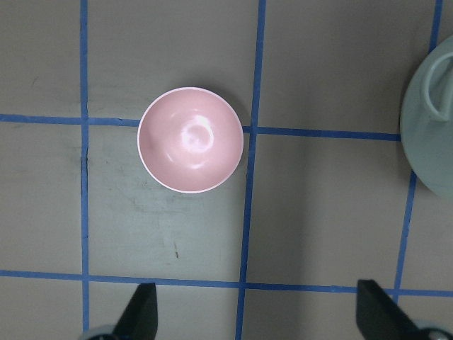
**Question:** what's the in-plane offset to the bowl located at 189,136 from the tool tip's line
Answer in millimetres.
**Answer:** 68 millimeters to the left, 74 millimeters up

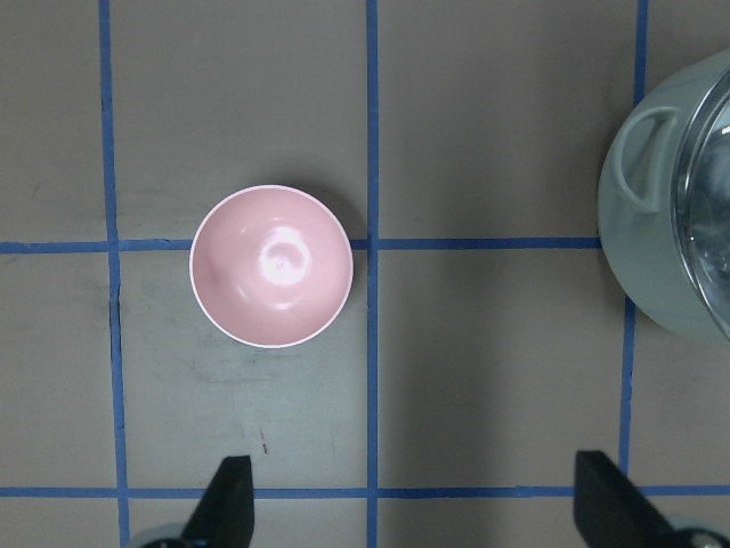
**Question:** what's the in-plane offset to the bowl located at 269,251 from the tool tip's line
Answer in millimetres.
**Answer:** 102 millimeters to the left, 45 millimeters up

